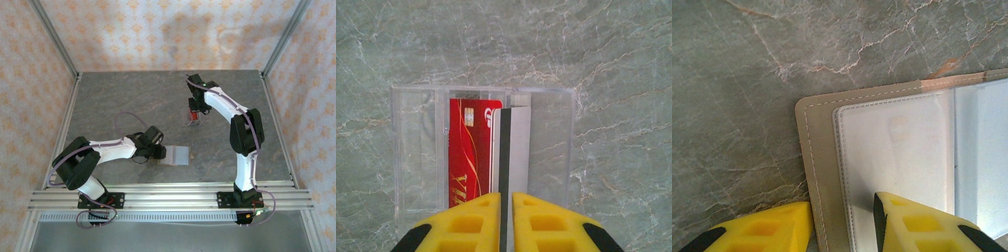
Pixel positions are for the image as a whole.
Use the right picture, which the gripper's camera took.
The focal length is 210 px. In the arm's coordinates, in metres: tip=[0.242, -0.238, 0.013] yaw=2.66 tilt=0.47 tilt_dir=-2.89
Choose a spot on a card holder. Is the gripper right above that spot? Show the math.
Card holder: at (821, 158)
Spot straight below the gripper: (839, 201)
Gap right in the picture ≈ -0.008 m
Gap up in the picture ≈ 0.021 m
Picture right, in the arm's axes = (cos(yaw), sin(yaw)) = (cos(2.66), sin(2.66)) = (-0.886, 0.463)
Picture up, in the arm's axes = (-sin(yaw), cos(yaw)) = (-0.463, -0.886)
Move = gap right × picture right + gap up × picture up = -0.008 × (-0.886, 0.463) + 0.021 × (-0.463, -0.886) = (-0.003, -0.022) m
New position = tip + move = (0.242, -0.238) + (-0.003, -0.022) = (0.239, -0.260) m
Length of the move = √((-0.003)² + (-0.022)²) = 0.022 m
Lined up (within 0.02 m)? 0.022 ≥ 0.02, so no
